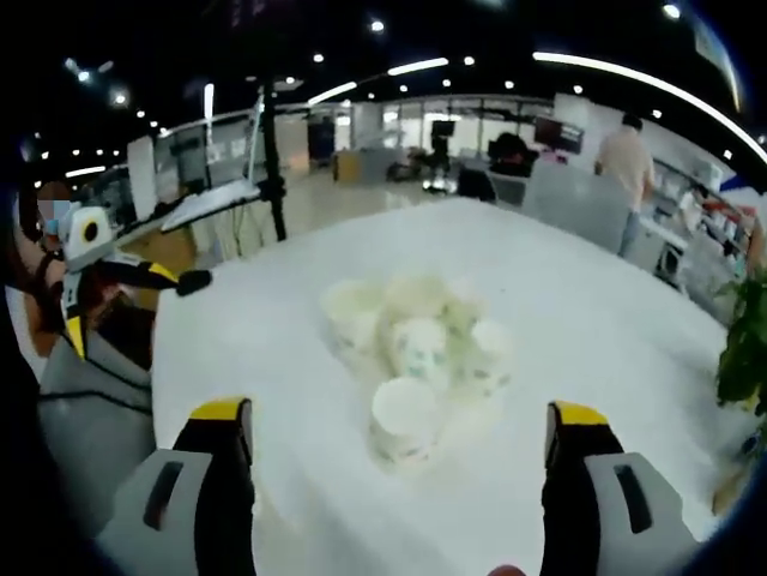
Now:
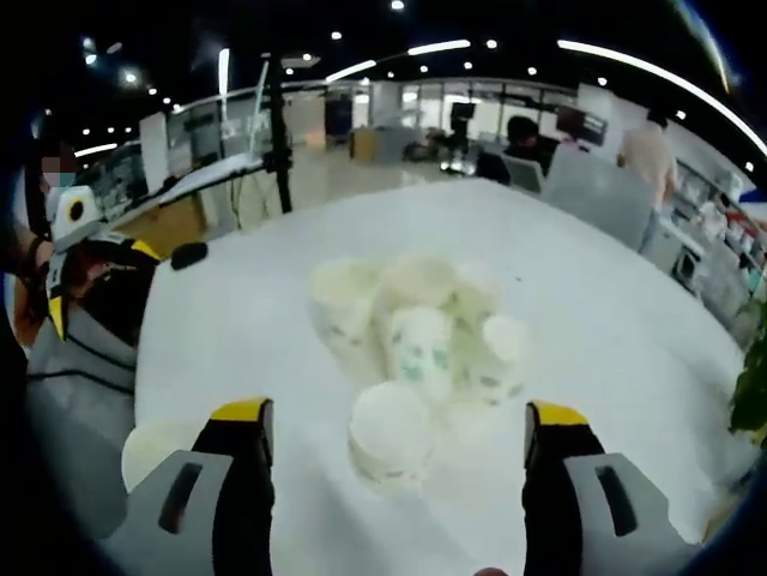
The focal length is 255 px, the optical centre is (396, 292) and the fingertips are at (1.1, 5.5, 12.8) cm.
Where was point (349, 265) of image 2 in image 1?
[353, 288]
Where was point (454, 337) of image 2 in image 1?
[449, 343]
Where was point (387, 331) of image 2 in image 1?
[392, 341]
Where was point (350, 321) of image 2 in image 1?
[358, 334]
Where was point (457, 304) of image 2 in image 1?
[448, 315]
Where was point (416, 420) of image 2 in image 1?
[427, 404]
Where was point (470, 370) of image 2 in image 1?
[464, 368]
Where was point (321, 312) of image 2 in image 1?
[330, 327]
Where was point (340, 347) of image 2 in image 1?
[350, 357]
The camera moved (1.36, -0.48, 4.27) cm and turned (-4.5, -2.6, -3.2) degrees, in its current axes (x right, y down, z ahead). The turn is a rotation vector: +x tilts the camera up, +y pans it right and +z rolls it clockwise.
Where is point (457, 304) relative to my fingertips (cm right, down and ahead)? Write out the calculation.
Match in image 1: (448, 315)
Lens distortion: small
With the camera's turn undone = (448, 315) rotated by (4.5, 2.6, 3.2) degrees = (459, 298)
Shift in y = 298 - 304 = -6 px, too small to triangulate
Depth ≈ 23.8 cm
Right of the camera = (x - centre x) · depth / focal length = (457 - 396) · 23.8 / 255 = 5.7 cm
Down from the camera = (y - centre y) · depth / focal length = (304 - 292) · 23.8 / 255 = 1.1 cm
From the fingertips = (right, down, depth) - fingertips = (5.7, 1.1, 23.8) - (1.1, 5.5, 12.8) = (4.6, -4.4, 11.0) cm
Between the fingers? no
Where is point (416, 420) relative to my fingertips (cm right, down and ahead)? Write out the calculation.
Match in image 1: (427, 404)
Lens distortion: small
With the camera's turn undone = (427, 404) rotated by (4.5, 2.6, 3.2) degrees = (432, 383)
Shift in y = 383 - 420 = -37 px
Pixels from centre = 383 - 292 = 91 px
Depth = (focal length · move down - pixels from centre · move ahead) / shift = (255 · (-0.48) - 91 · 4.27) / (-37) = (-122.4 - 388.57) / (-37) = -510.97 / (-37) = 13.8 cm
Right of the camera ≈ 1.2 cm
Down from the camera ≈ 7.6 cm
From the fingertips = (right, down, depth) - fingertips = (1.2, 7.6, 13.8) - (1.1, 5.5, 12.8) = (0.1, 2.1, 1.0) cm
Between the fingers? no
